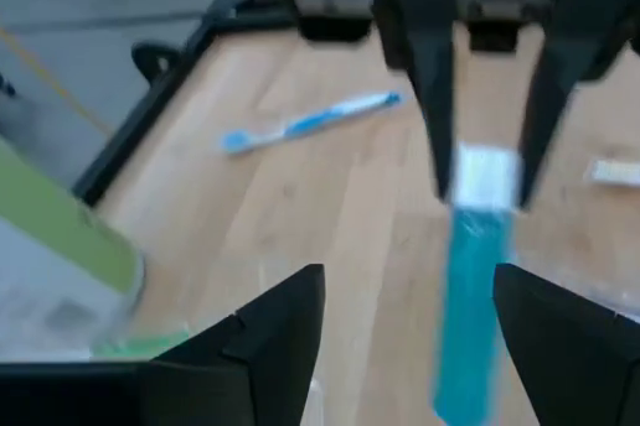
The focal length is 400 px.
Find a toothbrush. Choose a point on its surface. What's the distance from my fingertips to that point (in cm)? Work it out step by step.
Where the fingertips would meet: at (407, 277), depth ≈ 11.0 cm
Toothbrush: at (241, 141), depth ≈ 39.7 cm
Forward = object depth - fingertip depth = 39.7 - 11.0 = 28.7 cm
Right of the fingertips ≈ -13.8 cm
Down from the fingertips ≈ -8.4 cm
Total distance = √(forward² + right² + down²) = √(28.7² + (-13.8)² + (-8.4)²) = 32.9 cm
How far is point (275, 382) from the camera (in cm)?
7.0
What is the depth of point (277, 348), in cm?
7.0
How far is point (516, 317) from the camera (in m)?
0.093
